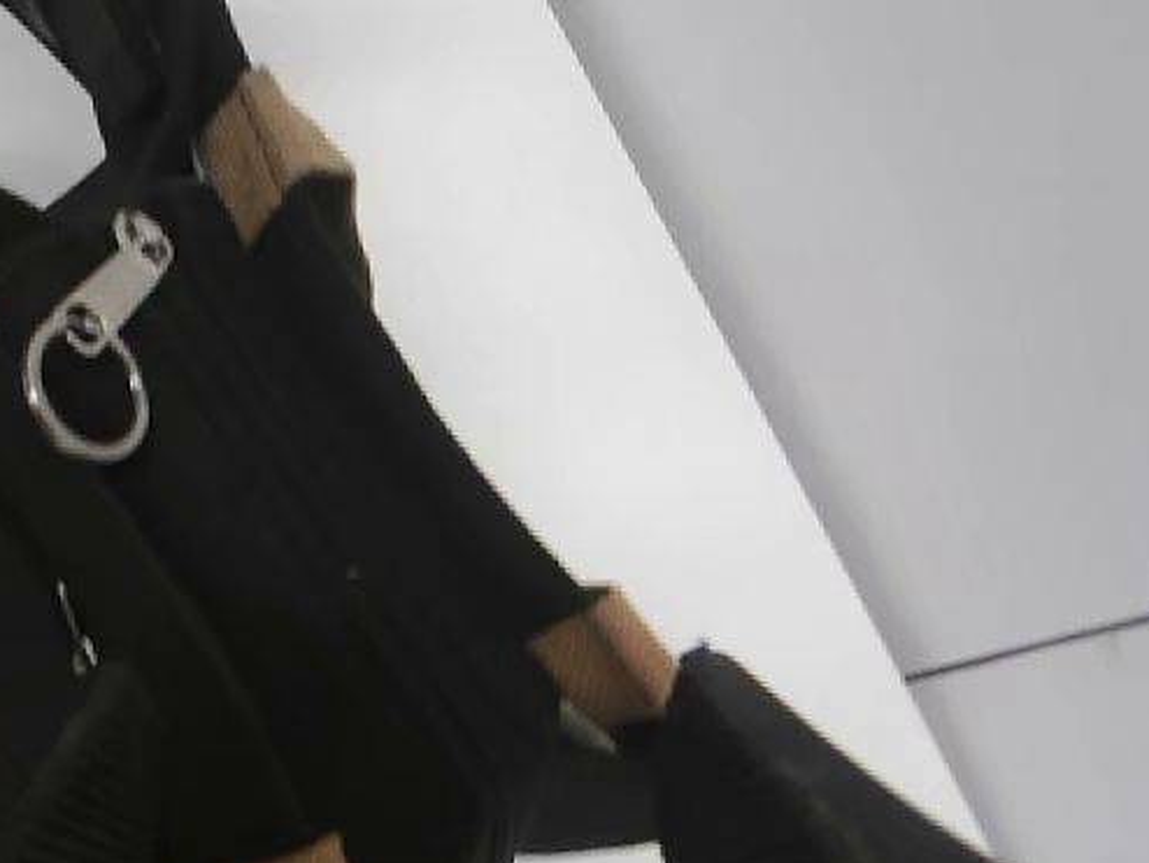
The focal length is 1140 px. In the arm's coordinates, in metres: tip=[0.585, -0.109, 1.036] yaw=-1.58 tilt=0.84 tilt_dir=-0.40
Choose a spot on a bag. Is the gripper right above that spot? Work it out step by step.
Bag: at (98, 478)
Spot straight below the gripper: (226, 814)
Offset right in the picture ≈ -0.025 m
Offset up in the picture ≈ 0.054 m
Picture right, in the arm's axes = (cos(yaw), sin(yaw)) = (cos(-1.58), sin(-1.58)) = (-0.009, -1.000)
Picture up, in the arm's axes = (-sin(yaw), cos(yaw)) = (1.000, -0.009)
Move = offset right * picture right + offset up * picture up = -0.025 * (-0.009, -1.000) + 0.054 * (1.000, -0.009) = (0.054, 0.025) m
New position = tip + move = (0.585, -0.109) + (0.054, 0.025) = (0.639, -0.084) m
Length of the move = sqrt(0.054^2 + 0.025^2) = 0.060 m
Lined up (within 0.02 m)? 0.060 >= 0.02, so no
